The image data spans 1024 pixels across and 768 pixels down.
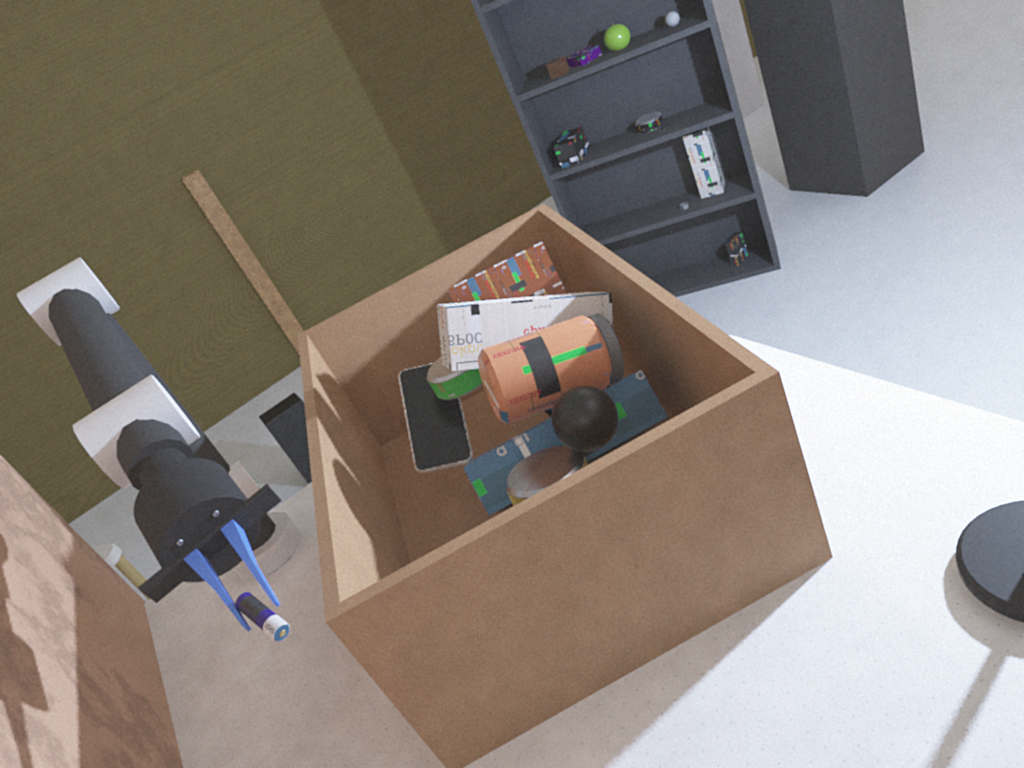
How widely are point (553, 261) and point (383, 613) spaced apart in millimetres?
680

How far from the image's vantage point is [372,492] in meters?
0.959

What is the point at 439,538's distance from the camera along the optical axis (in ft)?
3.187

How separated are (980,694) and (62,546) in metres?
0.992

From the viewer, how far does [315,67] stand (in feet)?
10.623

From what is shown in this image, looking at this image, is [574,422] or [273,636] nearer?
[273,636]

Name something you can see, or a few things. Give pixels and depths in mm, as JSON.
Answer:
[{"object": "phone", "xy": [433, 424], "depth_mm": 1008}, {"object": "ball", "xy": [585, 418], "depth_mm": 748}]

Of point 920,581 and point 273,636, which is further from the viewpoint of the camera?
point 920,581

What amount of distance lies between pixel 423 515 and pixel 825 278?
181.5 centimetres

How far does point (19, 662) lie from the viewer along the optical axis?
66.9 cm

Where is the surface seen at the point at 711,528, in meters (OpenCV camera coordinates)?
(0.169, 0.122, 0.662)

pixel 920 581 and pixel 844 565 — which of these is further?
pixel 844 565

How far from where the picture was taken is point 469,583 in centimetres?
61.5

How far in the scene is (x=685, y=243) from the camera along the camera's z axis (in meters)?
2.730

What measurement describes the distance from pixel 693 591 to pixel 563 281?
59.9 centimetres

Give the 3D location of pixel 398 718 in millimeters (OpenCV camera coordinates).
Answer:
(-113, 333, 777)

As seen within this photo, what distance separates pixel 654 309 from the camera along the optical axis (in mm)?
809

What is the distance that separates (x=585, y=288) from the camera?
1089mm
